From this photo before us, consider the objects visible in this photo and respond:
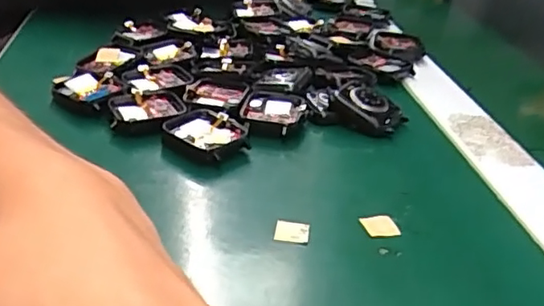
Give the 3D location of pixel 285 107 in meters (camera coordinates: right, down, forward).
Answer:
(0.008, -0.029, 0.372)

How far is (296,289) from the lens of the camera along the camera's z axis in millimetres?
245

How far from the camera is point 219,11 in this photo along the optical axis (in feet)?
1.740

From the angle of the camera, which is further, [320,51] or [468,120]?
[320,51]

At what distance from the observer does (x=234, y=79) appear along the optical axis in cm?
39.5

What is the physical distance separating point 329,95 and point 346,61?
7.6 centimetres

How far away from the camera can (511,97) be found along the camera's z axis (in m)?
1.513

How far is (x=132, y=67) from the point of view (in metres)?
0.407

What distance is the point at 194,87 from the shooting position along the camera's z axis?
0.385 metres

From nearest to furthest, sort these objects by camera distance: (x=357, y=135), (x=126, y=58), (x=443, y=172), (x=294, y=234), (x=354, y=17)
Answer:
(x=294, y=234)
(x=443, y=172)
(x=357, y=135)
(x=126, y=58)
(x=354, y=17)

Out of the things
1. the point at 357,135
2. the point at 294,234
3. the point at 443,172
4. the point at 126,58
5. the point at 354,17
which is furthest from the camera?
the point at 354,17

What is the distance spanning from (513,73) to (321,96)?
1.278 m

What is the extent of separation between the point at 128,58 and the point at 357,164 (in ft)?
0.604

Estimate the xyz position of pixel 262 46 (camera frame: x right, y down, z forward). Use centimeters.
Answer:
(-0.8, -8.1, 45.5)

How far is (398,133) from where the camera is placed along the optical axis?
0.367 metres

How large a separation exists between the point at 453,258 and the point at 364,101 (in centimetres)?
13.5

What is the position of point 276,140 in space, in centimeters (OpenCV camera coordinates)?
(0.3, -0.7, 34.6)

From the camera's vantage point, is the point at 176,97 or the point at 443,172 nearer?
the point at 443,172

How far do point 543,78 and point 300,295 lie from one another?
1359mm

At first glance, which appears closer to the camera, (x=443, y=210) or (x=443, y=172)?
(x=443, y=210)

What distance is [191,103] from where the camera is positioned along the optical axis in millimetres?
370

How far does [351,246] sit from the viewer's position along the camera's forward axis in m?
0.267

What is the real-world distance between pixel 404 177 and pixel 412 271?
81 millimetres
